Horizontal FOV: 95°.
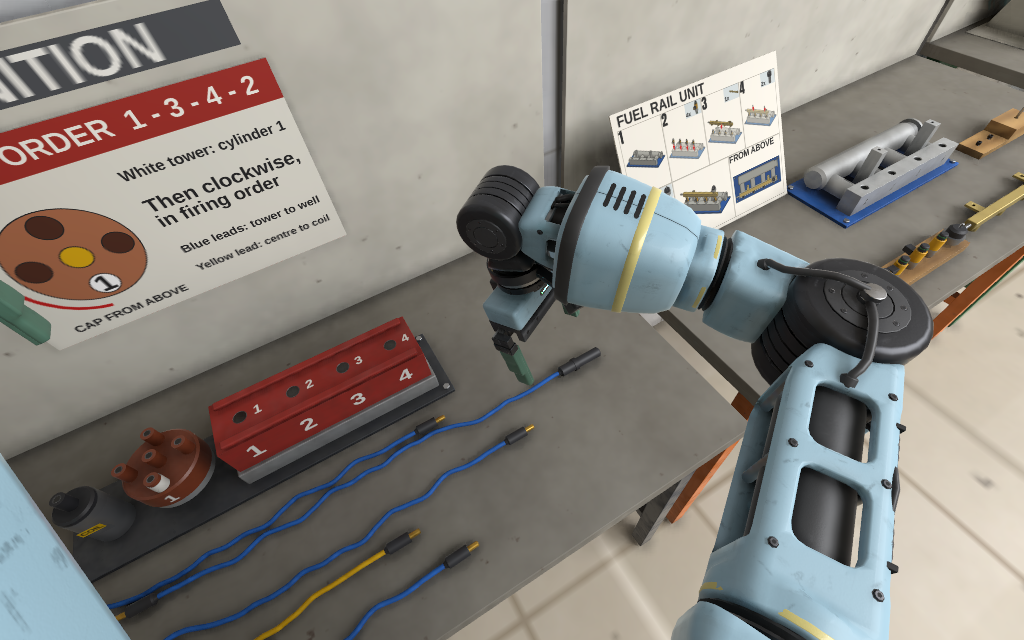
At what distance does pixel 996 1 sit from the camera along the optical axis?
1.473 m

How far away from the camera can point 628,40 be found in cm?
86.8

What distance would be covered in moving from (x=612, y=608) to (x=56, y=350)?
134.9 cm

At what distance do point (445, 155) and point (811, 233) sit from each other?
780mm

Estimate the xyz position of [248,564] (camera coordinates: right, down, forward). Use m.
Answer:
(-0.376, 0.349, 0.665)

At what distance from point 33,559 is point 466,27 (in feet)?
2.587

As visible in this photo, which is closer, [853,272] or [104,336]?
[853,272]

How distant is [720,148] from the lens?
3.148 feet

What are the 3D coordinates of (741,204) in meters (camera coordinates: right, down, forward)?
(0.503, -0.253, 1.023)

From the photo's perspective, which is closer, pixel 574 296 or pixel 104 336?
pixel 574 296

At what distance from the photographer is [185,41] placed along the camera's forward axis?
0.552 m

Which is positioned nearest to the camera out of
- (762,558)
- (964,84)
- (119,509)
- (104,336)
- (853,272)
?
(762,558)

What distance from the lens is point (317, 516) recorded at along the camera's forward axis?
0.700m

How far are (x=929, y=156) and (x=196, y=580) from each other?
1.591m

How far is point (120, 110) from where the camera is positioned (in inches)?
22.10

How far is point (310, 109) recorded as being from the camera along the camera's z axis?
671 millimetres

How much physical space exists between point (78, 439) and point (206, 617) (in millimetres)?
432

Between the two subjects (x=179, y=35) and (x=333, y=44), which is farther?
(x=333, y=44)

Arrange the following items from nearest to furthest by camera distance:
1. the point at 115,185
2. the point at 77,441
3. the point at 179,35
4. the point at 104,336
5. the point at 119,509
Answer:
1. the point at 179,35
2. the point at 115,185
3. the point at 119,509
4. the point at 104,336
5. the point at 77,441

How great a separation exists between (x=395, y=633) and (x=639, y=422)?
45.6 centimetres

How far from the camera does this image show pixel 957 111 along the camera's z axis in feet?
4.044

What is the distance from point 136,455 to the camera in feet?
2.237

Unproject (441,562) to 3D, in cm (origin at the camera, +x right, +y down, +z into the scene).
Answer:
(-9.8, 33.7, 64.9)
